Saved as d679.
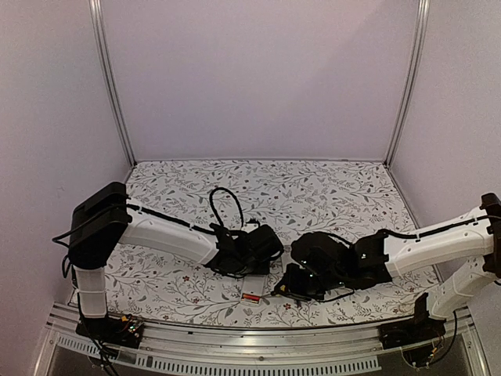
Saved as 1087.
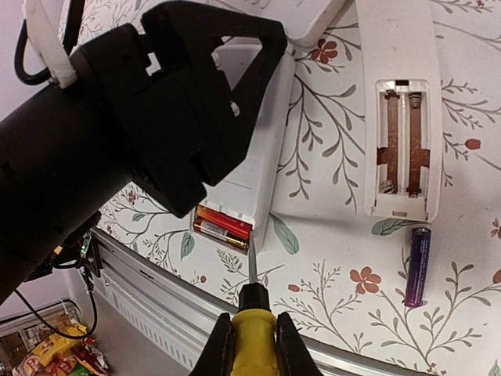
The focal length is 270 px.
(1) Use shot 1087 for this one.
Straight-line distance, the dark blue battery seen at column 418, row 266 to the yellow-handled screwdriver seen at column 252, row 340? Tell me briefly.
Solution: ~4in
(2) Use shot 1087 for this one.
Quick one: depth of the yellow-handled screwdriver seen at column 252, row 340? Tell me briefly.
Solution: Somewhere near 3in.
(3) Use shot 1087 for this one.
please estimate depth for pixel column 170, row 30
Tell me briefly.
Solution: Looks like 3in.
